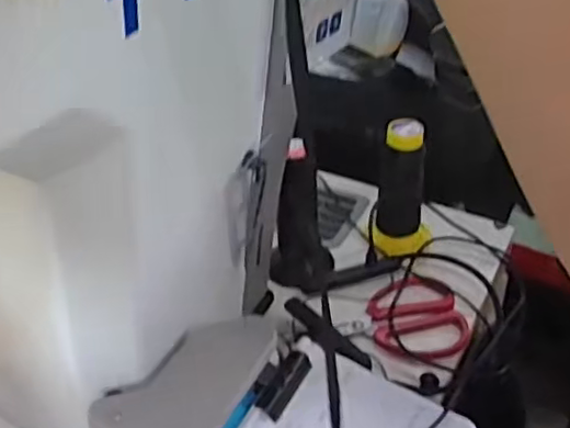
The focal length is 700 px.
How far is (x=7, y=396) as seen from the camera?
0.480 meters

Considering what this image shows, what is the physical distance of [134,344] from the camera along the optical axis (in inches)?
15.33

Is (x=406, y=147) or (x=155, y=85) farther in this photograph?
(x=406, y=147)

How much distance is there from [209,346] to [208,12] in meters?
0.220

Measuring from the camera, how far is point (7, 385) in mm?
472

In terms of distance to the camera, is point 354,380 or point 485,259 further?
point 485,259

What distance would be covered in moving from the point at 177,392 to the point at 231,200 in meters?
0.119

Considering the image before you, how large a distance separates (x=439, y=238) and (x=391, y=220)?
0.059 metres

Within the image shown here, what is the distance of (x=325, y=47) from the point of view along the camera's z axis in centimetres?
42.2

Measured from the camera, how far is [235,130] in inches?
15.26

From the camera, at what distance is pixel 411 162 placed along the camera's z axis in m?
0.606

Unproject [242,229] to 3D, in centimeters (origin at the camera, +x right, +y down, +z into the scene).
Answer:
(-2.8, 1.1, 47.0)

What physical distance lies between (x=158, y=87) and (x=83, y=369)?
0.591 ft

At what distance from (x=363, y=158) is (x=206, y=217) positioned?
0.375 m

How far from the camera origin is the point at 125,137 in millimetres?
294

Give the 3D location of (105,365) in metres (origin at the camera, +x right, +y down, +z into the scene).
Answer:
(-0.100, 0.085, 0.395)

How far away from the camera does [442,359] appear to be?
0.547m

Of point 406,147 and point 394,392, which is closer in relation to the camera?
point 394,392

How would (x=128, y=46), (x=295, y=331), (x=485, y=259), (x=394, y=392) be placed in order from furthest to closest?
1. (x=485, y=259)
2. (x=295, y=331)
3. (x=394, y=392)
4. (x=128, y=46)

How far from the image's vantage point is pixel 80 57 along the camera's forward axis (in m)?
0.244

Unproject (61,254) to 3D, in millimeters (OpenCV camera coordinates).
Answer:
(-103, 18, 327)

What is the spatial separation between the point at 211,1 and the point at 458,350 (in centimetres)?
35.8

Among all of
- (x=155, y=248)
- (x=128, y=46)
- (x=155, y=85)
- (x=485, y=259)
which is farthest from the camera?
(x=485, y=259)
